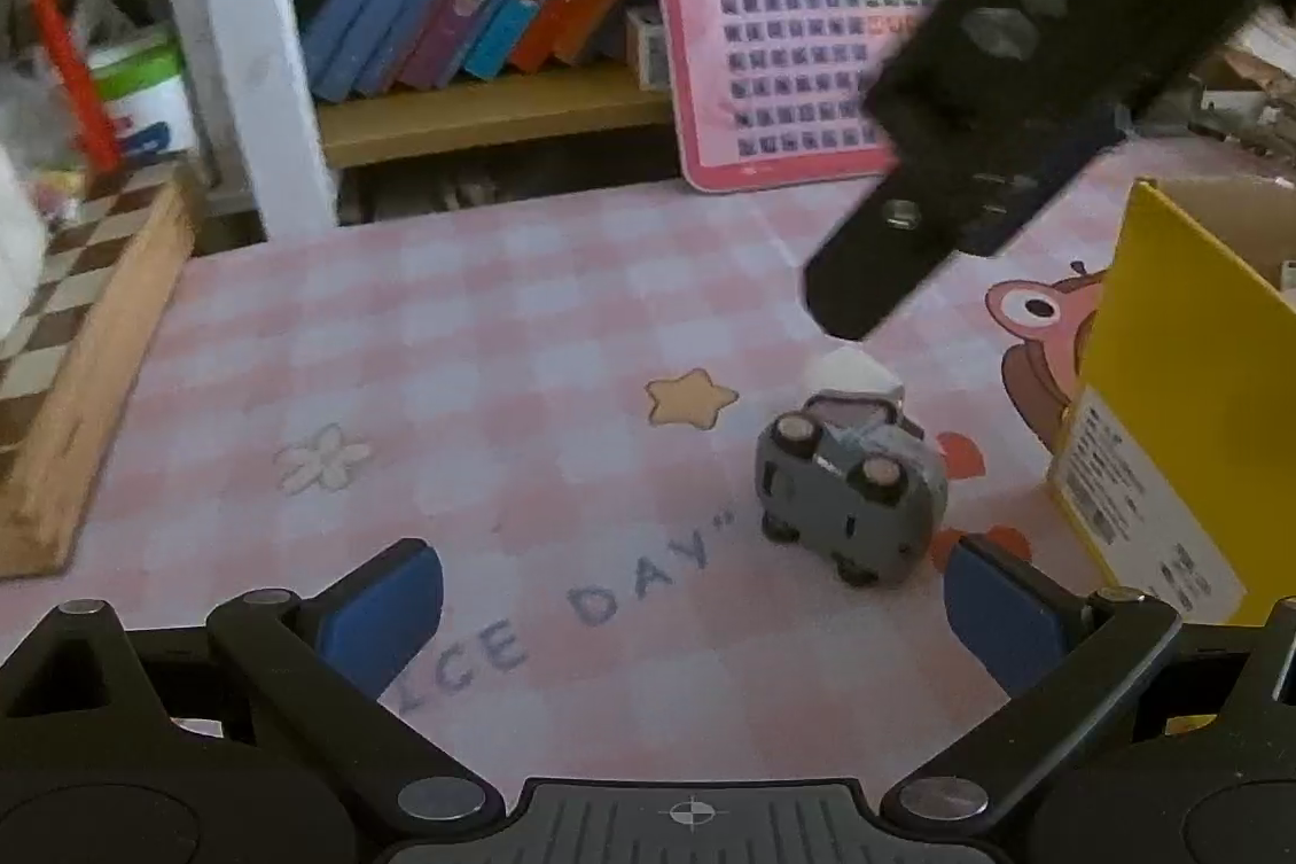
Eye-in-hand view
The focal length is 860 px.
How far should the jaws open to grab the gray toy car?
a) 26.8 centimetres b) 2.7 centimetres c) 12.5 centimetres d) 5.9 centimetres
d
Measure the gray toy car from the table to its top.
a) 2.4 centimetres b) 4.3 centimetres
b
